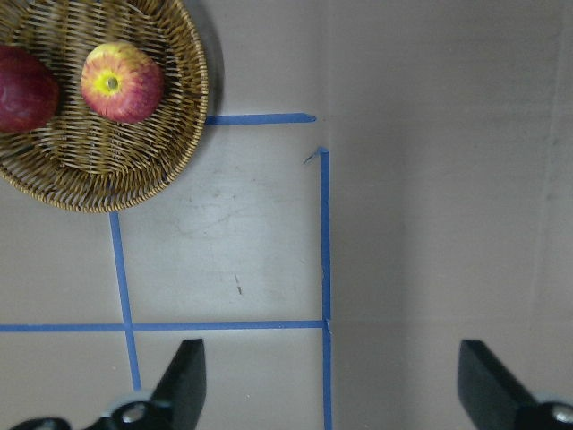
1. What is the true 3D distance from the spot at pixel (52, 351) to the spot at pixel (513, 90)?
0.601m
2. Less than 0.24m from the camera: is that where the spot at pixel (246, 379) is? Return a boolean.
false
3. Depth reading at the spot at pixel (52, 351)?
0.504m
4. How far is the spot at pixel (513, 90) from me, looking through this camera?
0.426m
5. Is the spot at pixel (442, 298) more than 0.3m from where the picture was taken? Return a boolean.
true
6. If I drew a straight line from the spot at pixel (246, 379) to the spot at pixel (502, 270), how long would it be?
0.327m
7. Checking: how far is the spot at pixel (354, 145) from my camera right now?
0.441m
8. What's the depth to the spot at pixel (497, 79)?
0.423m
